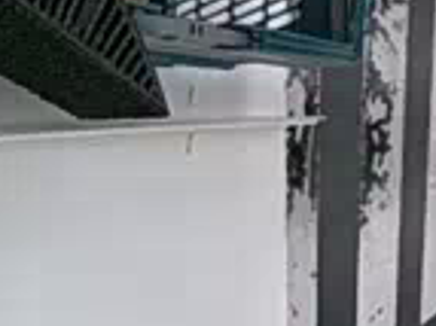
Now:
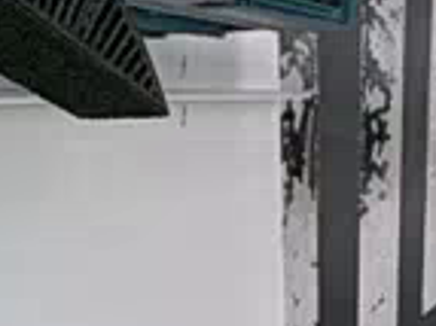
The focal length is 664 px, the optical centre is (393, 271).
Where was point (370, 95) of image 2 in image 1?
[372, 107]
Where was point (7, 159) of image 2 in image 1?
[12, 194]
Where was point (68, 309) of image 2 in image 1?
out of view
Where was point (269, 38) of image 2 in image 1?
[279, 72]
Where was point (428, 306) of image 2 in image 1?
[426, 316]
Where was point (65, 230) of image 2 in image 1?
[69, 262]
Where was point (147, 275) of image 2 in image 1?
[150, 305]
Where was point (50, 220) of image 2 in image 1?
[54, 254]
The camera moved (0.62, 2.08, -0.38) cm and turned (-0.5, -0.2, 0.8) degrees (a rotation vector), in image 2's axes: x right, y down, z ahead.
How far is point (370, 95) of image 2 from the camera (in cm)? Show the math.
Match in image 1: (372, 107)
Lens distortion: small
Without the rotation = (372, 107) rotated by (0.5, 0.2, -0.8) degrees = (372, 101)
Disparity in y = 101 - 95 = 6 px, too small to triangulate
Depth by eye ≈ 252.2 cm
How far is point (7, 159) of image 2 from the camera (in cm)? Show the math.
Match in image 1: (12, 194)
Lens distortion: small
Without the rotation = (12, 194) rotated by (0.5, 0.2, -0.8) degrees = (14, 194)
Disparity in y = 194 - 159 = 35 px
Pixels from centre = 194 - 271 = -77 px
Depth = (focal length × move down - pixels from centre × move ahead) / disparity = (664 × 2.08 - (-77) × (-0.38)) / 35 = (1381.12 - 29.26) / 35 = 1351.86 / 35 = 38.6 cm
